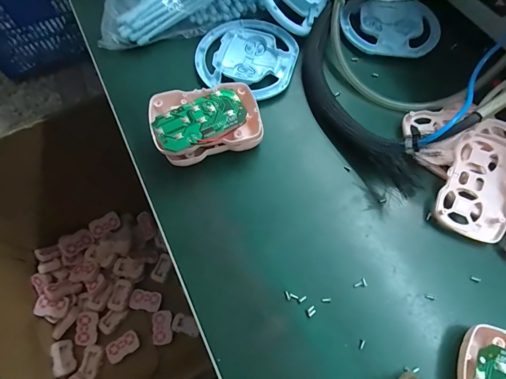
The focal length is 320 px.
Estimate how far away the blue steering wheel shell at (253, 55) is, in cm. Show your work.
Opposite edges: (194, 57), (298, 57)
Real span ≈ 10.7 cm
Span in the image = 298 − 194 = 104 px
Distance from the camera = focal length × real span ÷ span in the image = 320 × 10.7 ÷ 104 = 32.9 cm
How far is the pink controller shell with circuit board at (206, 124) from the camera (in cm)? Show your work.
Opposite edges: (151, 135), (258, 108)
Real span ≈ 9.7 cm
Span in the image = √((258 − 151)² + (135 − 108)²) = 110 px
Distance from the camera = focal length × real span ÷ span in the image = 320 × 9.7 ÷ 110 = 28.2 cm
